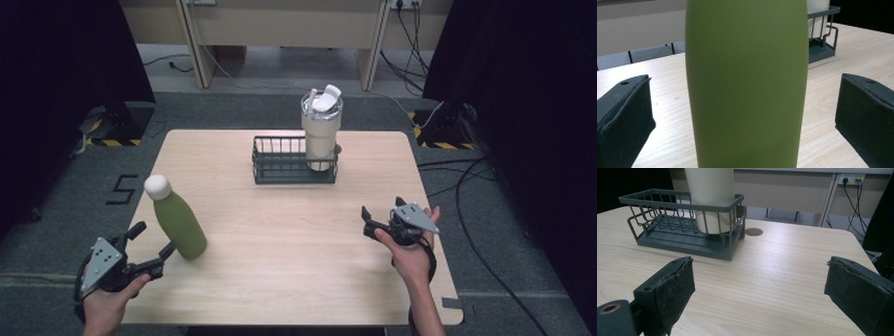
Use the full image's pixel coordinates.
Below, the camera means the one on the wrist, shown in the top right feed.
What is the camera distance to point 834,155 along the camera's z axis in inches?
10.63

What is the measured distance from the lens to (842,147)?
28.3cm

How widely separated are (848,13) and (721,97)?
4.453 feet

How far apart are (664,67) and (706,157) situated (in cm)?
39.8

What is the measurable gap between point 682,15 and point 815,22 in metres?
1.366

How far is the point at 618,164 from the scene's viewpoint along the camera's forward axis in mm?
73

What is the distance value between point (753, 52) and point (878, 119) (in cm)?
5.4

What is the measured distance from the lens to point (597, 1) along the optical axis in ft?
4.305

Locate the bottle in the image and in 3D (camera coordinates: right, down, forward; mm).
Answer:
[746, 69], at (0, -7, 110)

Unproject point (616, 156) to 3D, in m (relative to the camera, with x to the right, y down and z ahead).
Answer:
(-0.040, 0.023, 0.071)

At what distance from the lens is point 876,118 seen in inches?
3.23

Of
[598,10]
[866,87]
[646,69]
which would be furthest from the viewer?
[598,10]

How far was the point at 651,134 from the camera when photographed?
300 mm

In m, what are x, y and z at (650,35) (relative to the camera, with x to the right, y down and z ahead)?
(-0.672, -0.344, 1.578)

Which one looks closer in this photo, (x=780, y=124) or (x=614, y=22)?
(x=780, y=124)

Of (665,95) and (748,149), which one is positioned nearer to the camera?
(748,149)

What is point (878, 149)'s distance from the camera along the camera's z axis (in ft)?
0.270

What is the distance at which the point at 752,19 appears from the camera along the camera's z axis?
0.333 feet
